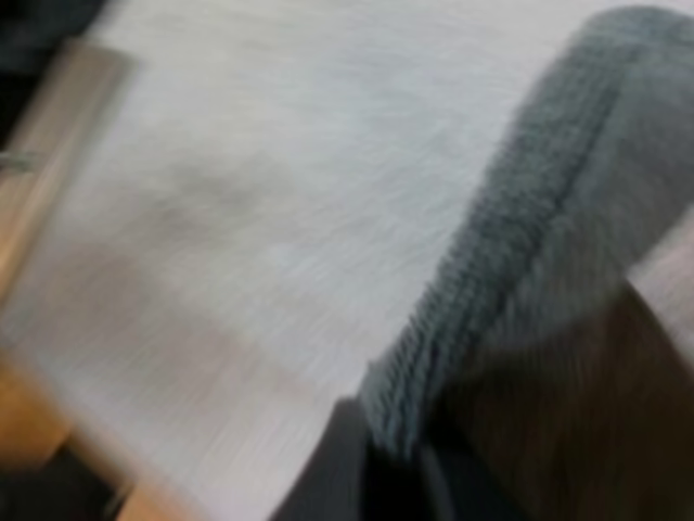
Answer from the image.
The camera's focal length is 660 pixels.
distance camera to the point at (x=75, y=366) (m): 0.535
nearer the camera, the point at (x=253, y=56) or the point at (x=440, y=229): point at (x=440, y=229)
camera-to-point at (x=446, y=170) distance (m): 0.413
